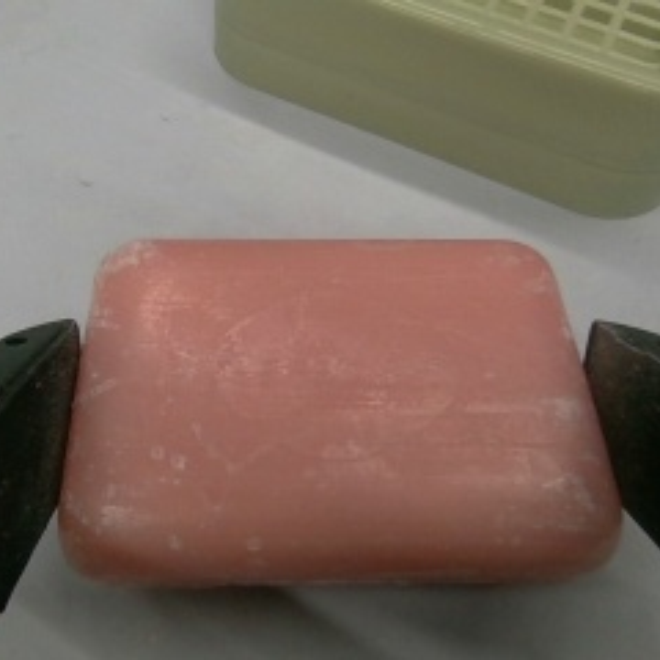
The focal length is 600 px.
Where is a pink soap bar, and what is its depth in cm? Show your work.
Location: (334, 433)
Edges: (75, 413), (595, 413)
Size in pixels = 595 - 75 = 520 px
Real size ≈ 6.7 cm
Distance from the camera = focal length × real size / size in pixels = 600 × 6.7 / 520 = 7.7 cm
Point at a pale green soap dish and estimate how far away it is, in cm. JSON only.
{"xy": [570, 94], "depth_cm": 11.8}
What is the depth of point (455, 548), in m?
0.069
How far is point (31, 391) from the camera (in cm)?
7.4
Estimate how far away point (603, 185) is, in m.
0.130
